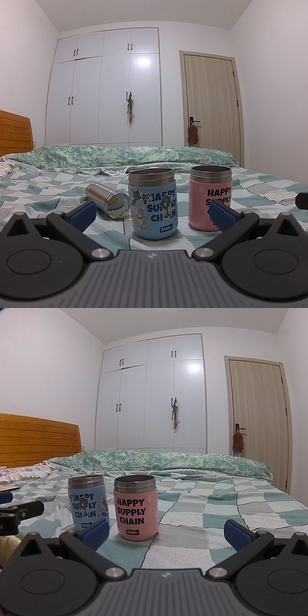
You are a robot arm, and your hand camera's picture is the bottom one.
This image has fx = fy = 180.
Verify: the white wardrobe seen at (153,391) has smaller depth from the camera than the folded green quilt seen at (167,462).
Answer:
No.
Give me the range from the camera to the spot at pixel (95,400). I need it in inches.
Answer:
That's 106.3 in.
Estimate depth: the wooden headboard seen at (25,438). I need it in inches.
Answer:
It's 56.1 in away.
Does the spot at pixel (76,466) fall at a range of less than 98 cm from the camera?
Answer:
No.
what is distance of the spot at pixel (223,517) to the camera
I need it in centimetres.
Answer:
Roughly 39.7 cm.
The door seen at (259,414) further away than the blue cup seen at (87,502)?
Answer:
Yes.
